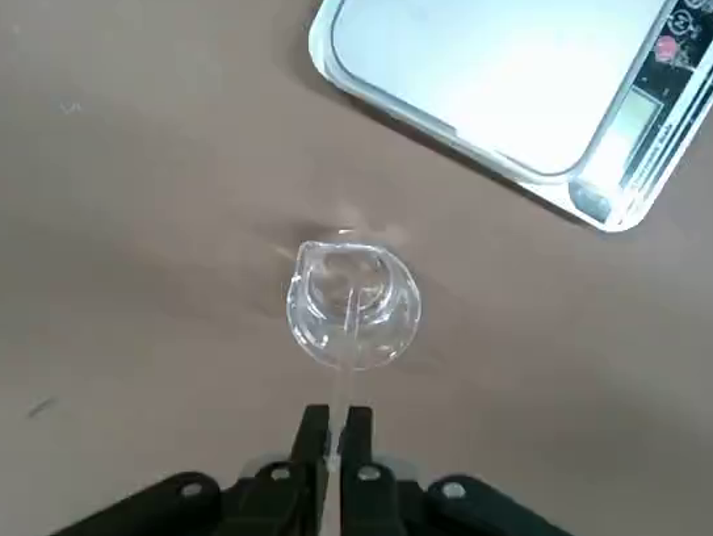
Depth reading at the balance seen at (523, 65)?
A) 0.243 meters
B) 0.147 meters
C) 0.089 meters
Answer:
A
What's the spatial distance between the spot at (691, 380) and the balance seen at (523, 65)?
A) 0.229 meters
B) 0.105 meters
Answer:
A
What is the depth value of the spot at (365, 220)?
A) 0.588 meters
B) 0.141 meters
C) 1.202 meters
D) 0.288 meters
Answer:
D
How far does the spot at (691, 380) lie from the point of view of this shot?
A) 0.319 meters
B) 1.038 meters
C) 0.473 meters
D) 0.700 meters
Answer:
A
Determine whether the spot at (142, 371) or the spot at (146, 531) is closer to the camera.
A) the spot at (146, 531)
B) the spot at (142, 371)
Answer:
A
If you measured straight from the spot at (83, 185) to the spot at (483, 254) with a ruler, what would you get?
A) 0.053 meters
B) 0.467 meters
C) 0.226 meters
D) 0.109 meters
Answer:
C
Give the 3D distance separating the spot at (365, 220) and the spot at (382, 130).
A) 0.026 meters
B) 0.050 meters
Answer:
B
What depth would a depth sensor at the camera report for the spot at (483, 254)?
A) 0.295 meters
B) 0.065 meters
C) 0.138 meters
Answer:
A
